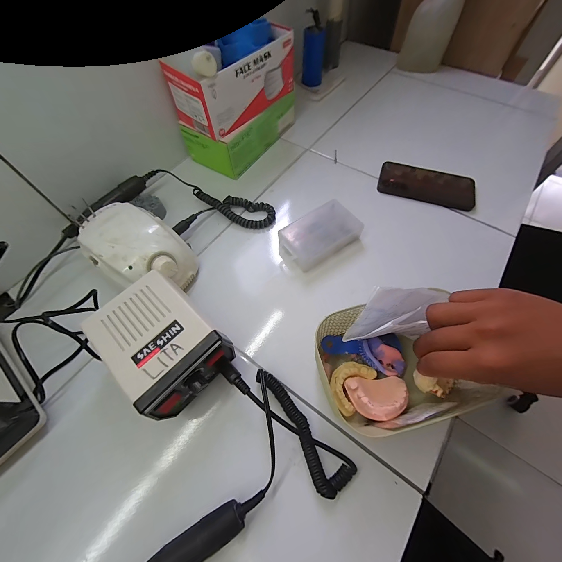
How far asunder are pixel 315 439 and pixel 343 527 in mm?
78

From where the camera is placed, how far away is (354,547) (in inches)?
9.64

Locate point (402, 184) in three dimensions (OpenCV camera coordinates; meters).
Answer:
(0.217, -0.173, 0.455)

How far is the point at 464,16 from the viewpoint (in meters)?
0.61

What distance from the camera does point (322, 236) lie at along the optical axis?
38.8 cm

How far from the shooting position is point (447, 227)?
1.448 feet

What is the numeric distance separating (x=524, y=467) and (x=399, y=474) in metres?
1.11

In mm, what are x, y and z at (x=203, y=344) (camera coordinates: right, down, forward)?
(-78, 64, 254)

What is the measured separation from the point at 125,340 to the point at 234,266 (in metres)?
0.67

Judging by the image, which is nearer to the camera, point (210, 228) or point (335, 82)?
point (210, 228)

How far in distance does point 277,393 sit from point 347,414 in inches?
3.21

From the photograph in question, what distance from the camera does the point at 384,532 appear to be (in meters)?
0.25

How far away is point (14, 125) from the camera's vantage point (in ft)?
1.04

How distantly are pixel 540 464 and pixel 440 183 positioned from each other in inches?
44.81

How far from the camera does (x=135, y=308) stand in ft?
0.90

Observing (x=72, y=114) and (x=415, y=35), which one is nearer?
(x=72, y=114)

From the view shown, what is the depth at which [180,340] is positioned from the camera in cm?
25.6

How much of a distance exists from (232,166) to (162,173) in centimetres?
12.5

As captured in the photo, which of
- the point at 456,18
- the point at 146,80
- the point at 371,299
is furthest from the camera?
the point at 456,18

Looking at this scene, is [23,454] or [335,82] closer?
[23,454]

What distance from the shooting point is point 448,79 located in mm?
623

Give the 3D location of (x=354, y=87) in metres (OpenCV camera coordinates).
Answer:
(0.182, -0.480, 0.630)

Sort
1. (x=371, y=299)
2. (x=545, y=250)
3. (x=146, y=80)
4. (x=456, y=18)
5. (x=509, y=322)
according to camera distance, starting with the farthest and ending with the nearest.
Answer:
(x=545, y=250) → (x=456, y=18) → (x=146, y=80) → (x=371, y=299) → (x=509, y=322)
